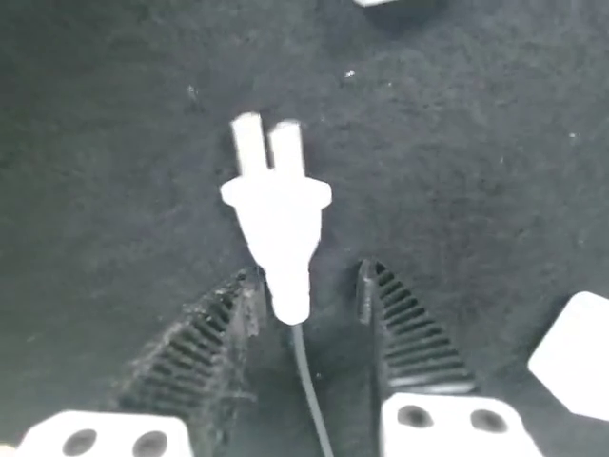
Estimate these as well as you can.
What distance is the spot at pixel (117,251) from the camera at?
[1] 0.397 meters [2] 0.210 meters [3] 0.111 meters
[3] 0.111 meters
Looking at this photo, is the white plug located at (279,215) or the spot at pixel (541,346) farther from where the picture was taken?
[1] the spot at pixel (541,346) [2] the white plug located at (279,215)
[1] the spot at pixel (541,346)
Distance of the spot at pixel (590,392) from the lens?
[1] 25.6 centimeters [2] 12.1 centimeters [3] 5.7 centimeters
[2] 12.1 centimeters
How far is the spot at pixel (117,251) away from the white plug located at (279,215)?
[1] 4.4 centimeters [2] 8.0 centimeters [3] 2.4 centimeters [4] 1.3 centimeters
[1] 4.4 centimeters
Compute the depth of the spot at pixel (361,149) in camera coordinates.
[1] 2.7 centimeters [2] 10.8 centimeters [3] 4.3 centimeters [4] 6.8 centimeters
[2] 10.8 centimeters
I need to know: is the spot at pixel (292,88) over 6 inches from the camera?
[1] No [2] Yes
[1] No
